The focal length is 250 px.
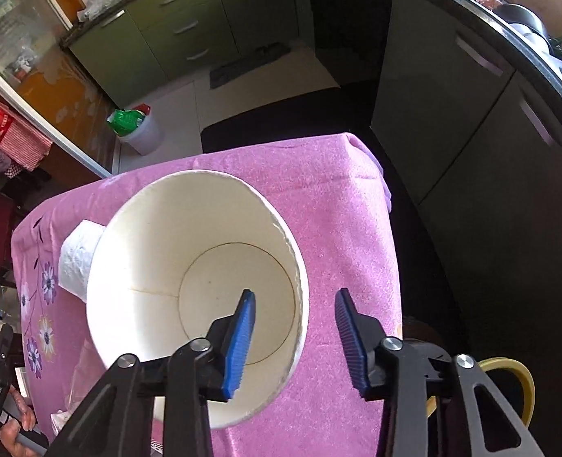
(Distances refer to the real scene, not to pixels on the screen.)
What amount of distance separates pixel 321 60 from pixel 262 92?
0.372 m

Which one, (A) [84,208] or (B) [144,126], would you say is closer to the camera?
(A) [84,208]

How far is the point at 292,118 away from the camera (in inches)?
43.61

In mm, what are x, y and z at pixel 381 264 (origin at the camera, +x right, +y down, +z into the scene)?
(82, 29, 193)

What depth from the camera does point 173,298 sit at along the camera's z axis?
0.182 meters

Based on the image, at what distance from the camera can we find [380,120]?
0.835 metres

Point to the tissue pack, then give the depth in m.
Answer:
(78,261), 0.197 m

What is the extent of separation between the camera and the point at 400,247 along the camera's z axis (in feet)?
2.669

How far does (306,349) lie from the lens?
18.1 cm

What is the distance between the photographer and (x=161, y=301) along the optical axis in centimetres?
16.9

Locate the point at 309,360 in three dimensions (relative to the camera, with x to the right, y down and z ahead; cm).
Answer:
(2.2, 10.4, 17.8)

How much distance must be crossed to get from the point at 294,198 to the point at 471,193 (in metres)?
0.518

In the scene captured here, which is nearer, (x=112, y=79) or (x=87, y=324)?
(x=87, y=324)

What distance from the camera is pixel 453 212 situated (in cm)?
57.2

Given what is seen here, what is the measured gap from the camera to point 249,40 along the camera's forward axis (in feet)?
3.802

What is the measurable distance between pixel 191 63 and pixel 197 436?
1628mm

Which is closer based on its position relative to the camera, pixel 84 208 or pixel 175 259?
pixel 175 259

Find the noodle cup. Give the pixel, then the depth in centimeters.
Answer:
(196,278), 19.5 centimeters

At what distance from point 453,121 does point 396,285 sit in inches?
19.18
